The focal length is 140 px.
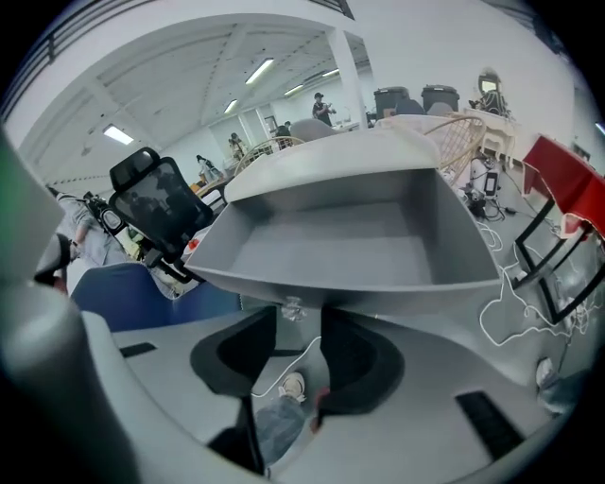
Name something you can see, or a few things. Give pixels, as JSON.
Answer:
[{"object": "small knob", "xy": [291, 307]}]

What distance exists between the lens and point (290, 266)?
13.6 cm

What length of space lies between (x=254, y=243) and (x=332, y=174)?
0.397ft

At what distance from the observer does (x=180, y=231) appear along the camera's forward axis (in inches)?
30.09

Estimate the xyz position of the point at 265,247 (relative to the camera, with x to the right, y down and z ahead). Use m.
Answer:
(-0.041, 0.009, 0.161)

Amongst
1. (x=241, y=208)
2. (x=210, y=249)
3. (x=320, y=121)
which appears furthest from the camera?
(x=320, y=121)

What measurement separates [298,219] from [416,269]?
135 mm

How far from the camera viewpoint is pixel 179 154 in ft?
12.96

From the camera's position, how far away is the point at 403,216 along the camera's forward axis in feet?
0.42

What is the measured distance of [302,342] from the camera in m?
0.65

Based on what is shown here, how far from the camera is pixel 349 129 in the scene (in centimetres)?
202.6

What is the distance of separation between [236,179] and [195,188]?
6180 mm

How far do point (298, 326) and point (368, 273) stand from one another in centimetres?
76.5

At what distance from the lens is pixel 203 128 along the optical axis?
4.02 metres

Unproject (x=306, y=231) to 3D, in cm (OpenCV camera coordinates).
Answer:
(0.6, -0.9, 15.4)

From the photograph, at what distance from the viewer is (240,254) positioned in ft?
0.60

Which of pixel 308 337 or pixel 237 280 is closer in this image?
pixel 237 280

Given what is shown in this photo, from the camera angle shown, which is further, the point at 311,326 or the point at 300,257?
the point at 311,326
